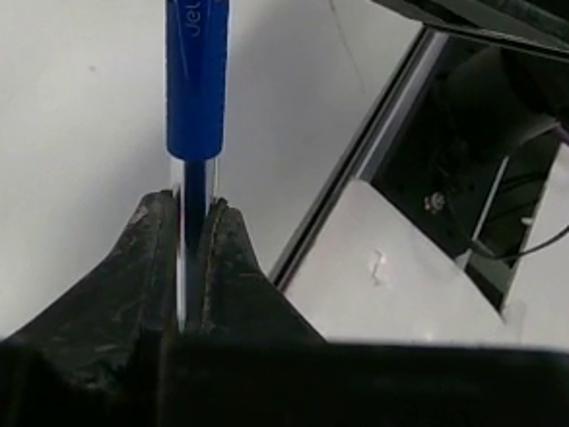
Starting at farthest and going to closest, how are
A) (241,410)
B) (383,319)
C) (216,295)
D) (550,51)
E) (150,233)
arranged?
(383,319) > (550,51) > (150,233) > (216,295) > (241,410)

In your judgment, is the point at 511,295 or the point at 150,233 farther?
the point at 511,295

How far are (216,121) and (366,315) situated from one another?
0.979 ft

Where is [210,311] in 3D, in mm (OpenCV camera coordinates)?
(-9, 11, 91)

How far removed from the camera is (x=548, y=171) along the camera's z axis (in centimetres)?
55.2

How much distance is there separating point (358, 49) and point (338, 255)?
0.145 m

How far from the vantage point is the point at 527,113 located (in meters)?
0.450

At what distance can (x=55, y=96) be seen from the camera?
361 millimetres

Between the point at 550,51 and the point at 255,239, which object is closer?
the point at 550,51

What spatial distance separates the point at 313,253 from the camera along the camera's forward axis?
413mm

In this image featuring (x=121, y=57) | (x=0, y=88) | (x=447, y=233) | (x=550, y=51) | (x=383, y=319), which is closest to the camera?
(x=550, y=51)

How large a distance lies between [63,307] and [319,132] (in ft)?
1.188

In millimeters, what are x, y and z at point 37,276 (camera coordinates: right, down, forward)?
(-108, 27, 330)

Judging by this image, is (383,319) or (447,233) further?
(447,233)

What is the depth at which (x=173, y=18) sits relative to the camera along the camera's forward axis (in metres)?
0.116

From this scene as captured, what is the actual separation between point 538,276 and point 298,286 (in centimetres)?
19.0

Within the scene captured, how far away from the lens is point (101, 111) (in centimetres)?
37.2

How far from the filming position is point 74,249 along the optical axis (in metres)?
0.343

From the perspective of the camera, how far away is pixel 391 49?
0.504m

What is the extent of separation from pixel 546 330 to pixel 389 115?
16.6 cm

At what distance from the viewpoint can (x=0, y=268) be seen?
32.2 centimetres

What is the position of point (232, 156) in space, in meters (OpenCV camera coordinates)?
(-0.028, -0.031, 0.407)

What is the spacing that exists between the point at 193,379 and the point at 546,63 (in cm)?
41.1
